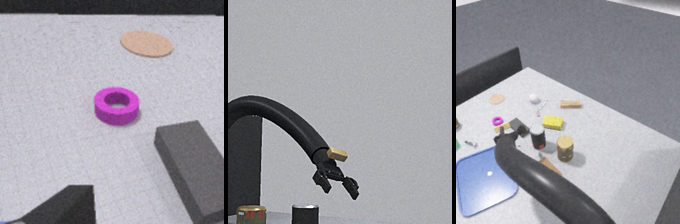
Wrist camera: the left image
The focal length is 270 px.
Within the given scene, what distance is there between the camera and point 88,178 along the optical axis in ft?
0.929

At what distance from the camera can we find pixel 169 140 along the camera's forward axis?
28.3 cm

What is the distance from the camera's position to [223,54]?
505mm

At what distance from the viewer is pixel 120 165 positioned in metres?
0.295

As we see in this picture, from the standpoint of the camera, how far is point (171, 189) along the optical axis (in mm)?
269
